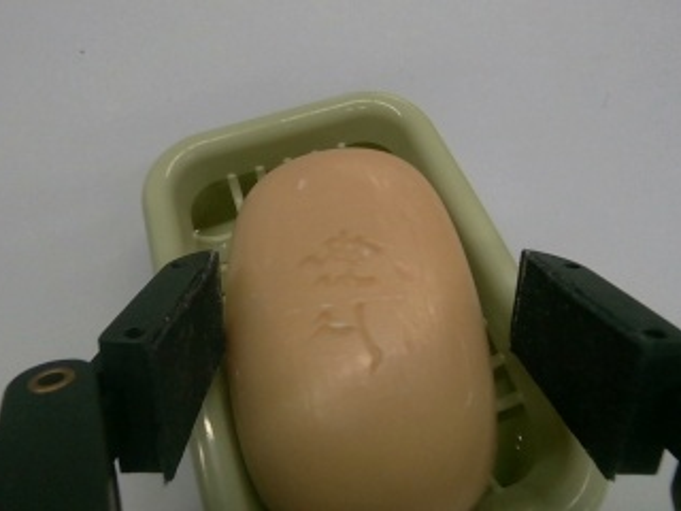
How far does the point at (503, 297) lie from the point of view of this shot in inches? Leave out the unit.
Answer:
4.5
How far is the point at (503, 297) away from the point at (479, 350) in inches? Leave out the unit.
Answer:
1.4
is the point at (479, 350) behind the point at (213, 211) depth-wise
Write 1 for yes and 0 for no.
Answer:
0
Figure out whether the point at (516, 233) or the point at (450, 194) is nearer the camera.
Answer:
point at (450, 194)
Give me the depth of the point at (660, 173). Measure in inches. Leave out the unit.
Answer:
6.6
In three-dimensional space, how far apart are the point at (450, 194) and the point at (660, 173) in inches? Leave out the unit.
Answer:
3.7
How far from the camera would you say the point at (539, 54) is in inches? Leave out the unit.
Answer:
7.6
